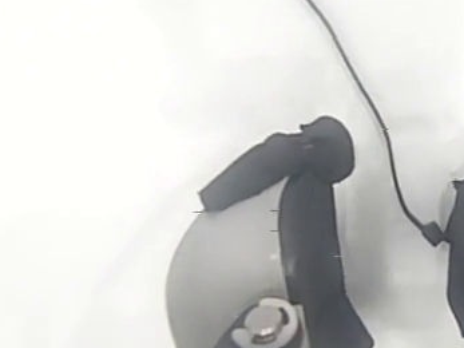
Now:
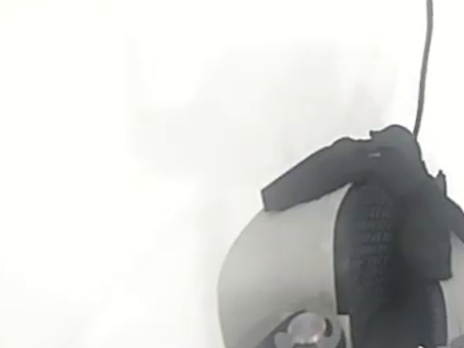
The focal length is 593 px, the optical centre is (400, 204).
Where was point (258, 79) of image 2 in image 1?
out of view
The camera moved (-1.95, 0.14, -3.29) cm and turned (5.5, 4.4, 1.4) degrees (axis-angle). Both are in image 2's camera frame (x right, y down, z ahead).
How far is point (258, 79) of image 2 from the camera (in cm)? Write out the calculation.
In image 1: out of view, so can't triangulate
Depth ~ 15.1 cm
